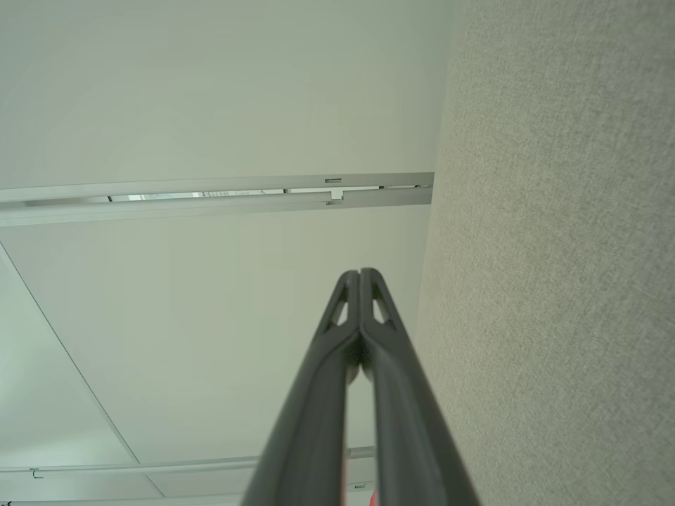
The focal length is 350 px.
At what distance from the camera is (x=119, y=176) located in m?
0.72

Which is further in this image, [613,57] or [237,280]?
[237,280]

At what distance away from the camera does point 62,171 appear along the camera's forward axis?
712 millimetres

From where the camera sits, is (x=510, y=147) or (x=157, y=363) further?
(x=157, y=363)

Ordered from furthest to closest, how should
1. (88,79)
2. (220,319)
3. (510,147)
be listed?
(220,319)
(88,79)
(510,147)

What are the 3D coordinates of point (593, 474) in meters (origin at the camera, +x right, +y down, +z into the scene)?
(0.129, 0.112, 0.165)

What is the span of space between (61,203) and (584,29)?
3.002ft

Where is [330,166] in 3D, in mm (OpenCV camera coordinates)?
(-12, -181, 725)

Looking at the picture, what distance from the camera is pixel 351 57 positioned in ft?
2.03

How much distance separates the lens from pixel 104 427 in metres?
1.09

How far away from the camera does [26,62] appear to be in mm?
609

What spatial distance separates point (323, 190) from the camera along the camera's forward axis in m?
0.75

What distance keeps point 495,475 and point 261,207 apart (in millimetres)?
632

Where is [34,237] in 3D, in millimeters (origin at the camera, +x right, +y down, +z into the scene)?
(-672, -35, 772)

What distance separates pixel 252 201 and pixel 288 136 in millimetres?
158

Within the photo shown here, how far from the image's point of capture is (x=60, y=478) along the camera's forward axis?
4.025 feet

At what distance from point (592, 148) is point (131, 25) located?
0.72 meters

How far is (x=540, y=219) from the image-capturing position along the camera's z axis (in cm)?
19.6

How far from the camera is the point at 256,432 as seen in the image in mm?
1164

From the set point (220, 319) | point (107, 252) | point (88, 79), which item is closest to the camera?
point (88, 79)

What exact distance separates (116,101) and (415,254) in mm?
694

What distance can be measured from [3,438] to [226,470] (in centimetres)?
72.6

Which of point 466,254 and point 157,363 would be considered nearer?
point 466,254
